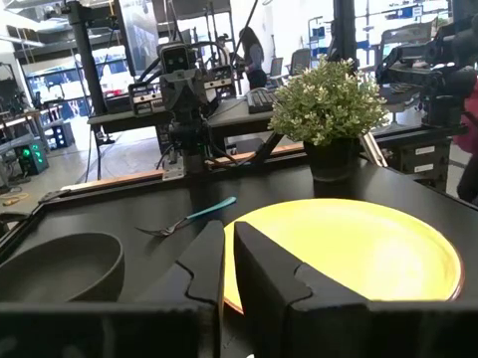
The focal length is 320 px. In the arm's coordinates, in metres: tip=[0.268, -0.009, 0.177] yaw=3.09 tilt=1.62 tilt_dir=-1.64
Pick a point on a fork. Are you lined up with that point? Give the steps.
Fork: pixel (163, 233)
Where the gripper would land, going straight down: below the picture
Offset right in the picture ≈ -0.105 m
Offset up in the picture ≈ 0.385 m
Picture right, in the arm's axes = (cos(yaw), sin(yaw)) = (cos(3.09), sin(3.09)) = (-0.999, 0.052)
Picture up, in the arm's axes = (-sin(yaw), cos(yaw)) = (-0.052, -0.999)
Move = offset right × picture right + offset up × picture up = -0.105 × (-0.999, 0.052) + 0.385 × (-0.052, -0.999) = (0.085, -0.390) m
Goal = tip + move = (0.268, -0.009) + (0.085, -0.390) = (0.353, -0.399) m
Distance to move = √(0.085² + (-0.390)²) = 0.399 m
Lined up (within 0.02 m)? 0.399 ≥ 0.02, so no
